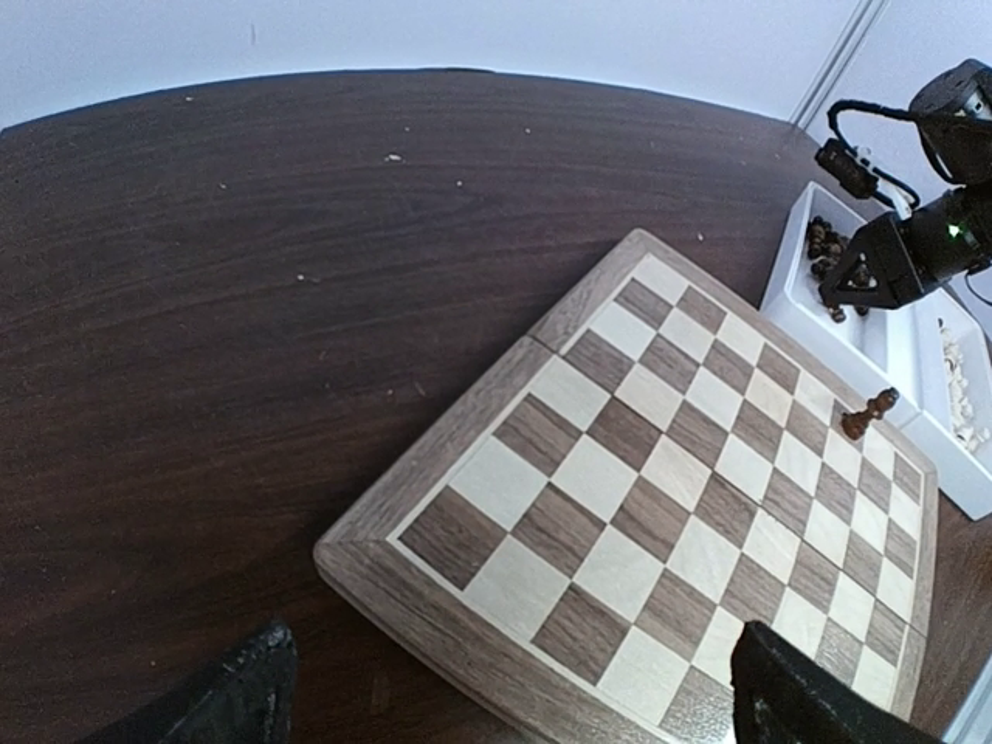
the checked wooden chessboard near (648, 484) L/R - Right
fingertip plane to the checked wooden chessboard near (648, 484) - 0.123 metres
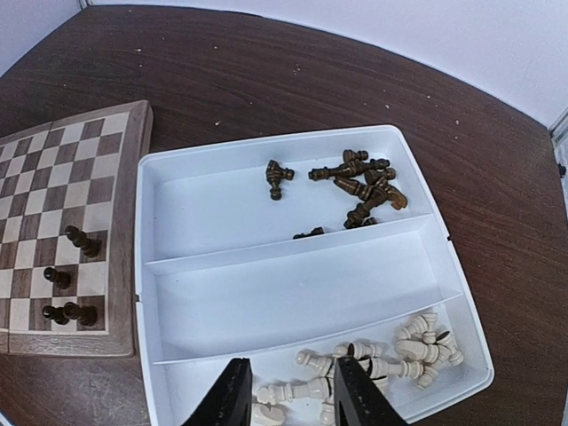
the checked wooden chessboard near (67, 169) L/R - Left
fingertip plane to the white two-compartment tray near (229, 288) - 0.138 metres
